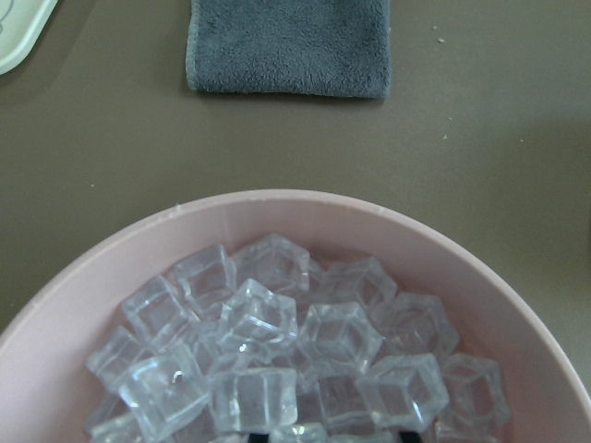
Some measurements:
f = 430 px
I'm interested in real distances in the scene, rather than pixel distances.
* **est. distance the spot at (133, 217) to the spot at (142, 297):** 0.092 metres
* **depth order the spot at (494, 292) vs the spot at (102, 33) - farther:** the spot at (102, 33)
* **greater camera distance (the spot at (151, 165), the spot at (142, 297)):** the spot at (151, 165)
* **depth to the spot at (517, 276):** 0.239 metres
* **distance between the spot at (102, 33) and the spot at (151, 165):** 0.099 metres
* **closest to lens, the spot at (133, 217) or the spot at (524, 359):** the spot at (524, 359)
